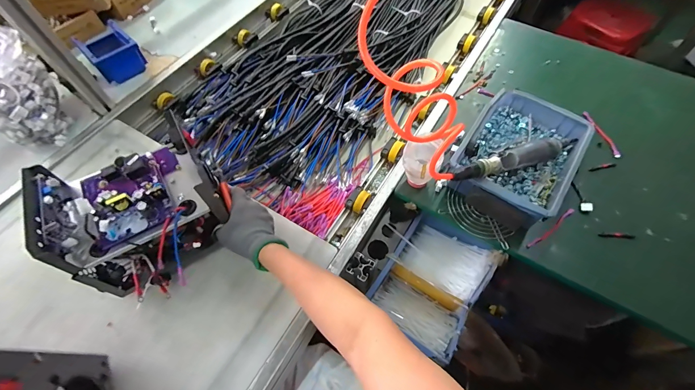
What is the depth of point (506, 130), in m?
0.566
